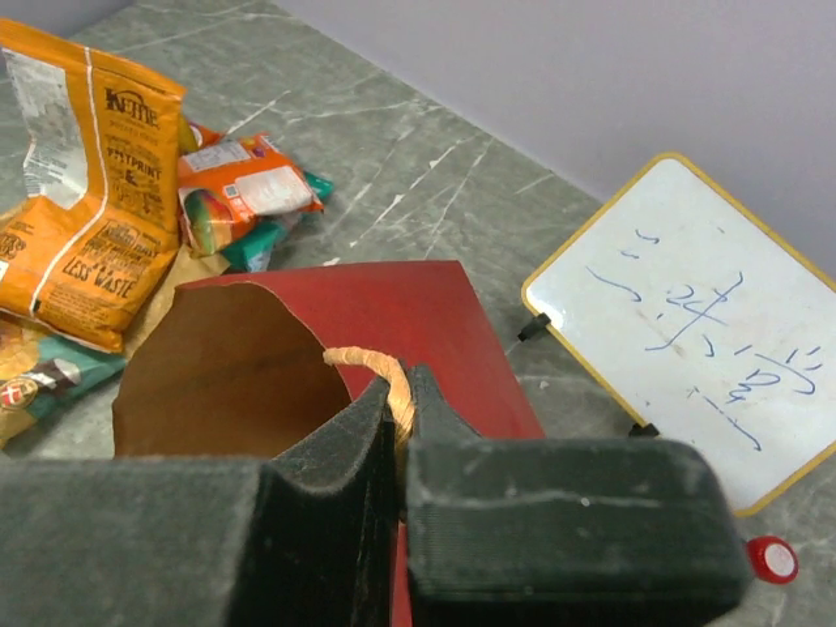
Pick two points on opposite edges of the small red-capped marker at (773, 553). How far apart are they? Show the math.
Physical span ≈ 3.5 cm
Edges: (773, 536), (773, 583)
Apparent span = 583 − 536 = 47 px
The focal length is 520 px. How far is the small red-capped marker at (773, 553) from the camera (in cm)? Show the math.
Depth = focal length × physical span ÷ apparent span = 520 × 3.5 ÷ 47 = 38.7 cm
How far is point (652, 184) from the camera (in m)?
0.50
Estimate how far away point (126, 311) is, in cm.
47.7
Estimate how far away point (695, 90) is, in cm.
49.4
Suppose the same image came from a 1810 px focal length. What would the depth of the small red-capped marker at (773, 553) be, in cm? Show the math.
Depth = focal length × physical span ÷ apparent span = 1810 × 3.5 ÷ 47 = 134.8 cm
